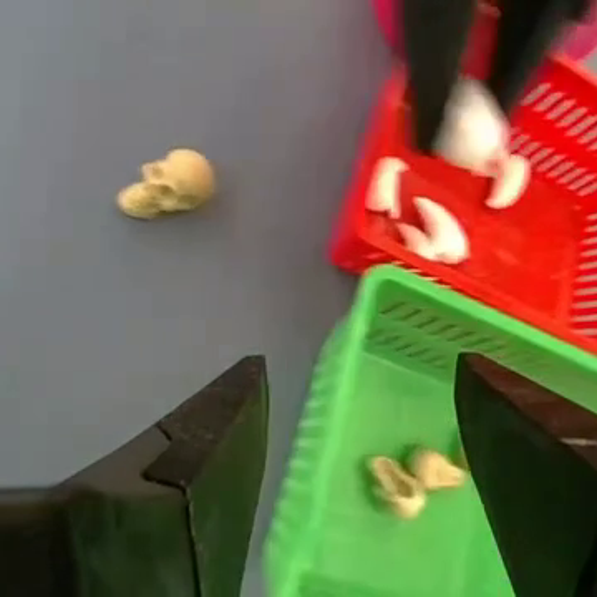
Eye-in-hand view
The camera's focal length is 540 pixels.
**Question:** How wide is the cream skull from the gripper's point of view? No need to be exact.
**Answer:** Something like 2cm.

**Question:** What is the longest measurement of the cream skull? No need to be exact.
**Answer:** Around 3cm long.

